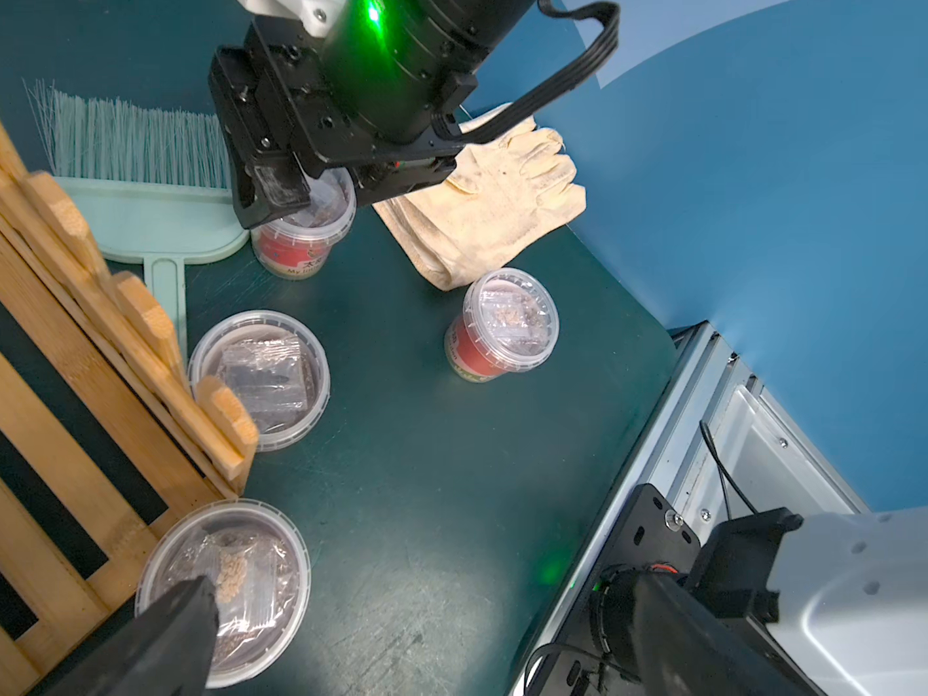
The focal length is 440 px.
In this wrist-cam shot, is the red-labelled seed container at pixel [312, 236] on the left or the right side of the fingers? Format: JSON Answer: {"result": "left"}
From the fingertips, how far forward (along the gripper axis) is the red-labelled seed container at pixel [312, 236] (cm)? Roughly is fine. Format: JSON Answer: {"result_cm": 18}
